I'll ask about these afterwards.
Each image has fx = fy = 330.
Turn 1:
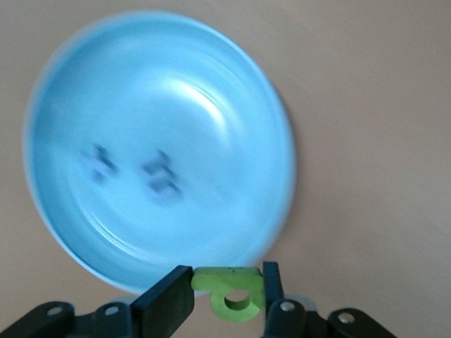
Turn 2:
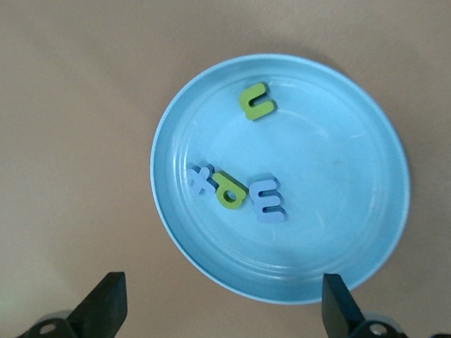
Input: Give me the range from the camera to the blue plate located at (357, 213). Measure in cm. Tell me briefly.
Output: Roughly 24.7cm from the viewpoint.
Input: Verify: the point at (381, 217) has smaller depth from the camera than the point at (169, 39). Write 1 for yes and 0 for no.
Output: 1
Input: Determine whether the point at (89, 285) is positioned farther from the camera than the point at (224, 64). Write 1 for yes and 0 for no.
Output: 1
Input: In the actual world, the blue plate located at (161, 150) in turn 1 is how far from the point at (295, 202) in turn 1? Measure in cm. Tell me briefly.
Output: Around 10.7cm, point to point.
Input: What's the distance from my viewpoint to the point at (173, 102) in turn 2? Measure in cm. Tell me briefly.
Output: Estimated at 25.7cm.
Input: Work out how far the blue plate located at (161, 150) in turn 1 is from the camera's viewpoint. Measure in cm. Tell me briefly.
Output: Somewhere near 25.5cm.
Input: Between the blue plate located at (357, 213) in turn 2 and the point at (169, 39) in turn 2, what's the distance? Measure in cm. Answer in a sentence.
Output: The distance is about 20.3cm.
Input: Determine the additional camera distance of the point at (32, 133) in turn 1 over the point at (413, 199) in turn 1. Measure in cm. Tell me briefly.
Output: by 3.4cm
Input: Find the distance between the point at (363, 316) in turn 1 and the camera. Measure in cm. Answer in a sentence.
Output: I'd say 10.8cm.
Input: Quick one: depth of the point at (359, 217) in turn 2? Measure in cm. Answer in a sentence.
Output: The depth is 24.7cm.
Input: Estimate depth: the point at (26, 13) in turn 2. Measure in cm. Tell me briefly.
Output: 31.4cm from the camera.
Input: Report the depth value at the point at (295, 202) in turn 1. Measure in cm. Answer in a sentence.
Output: I'd estimate 24.1cm.
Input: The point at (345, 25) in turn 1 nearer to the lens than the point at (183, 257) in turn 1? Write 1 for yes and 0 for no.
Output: 1
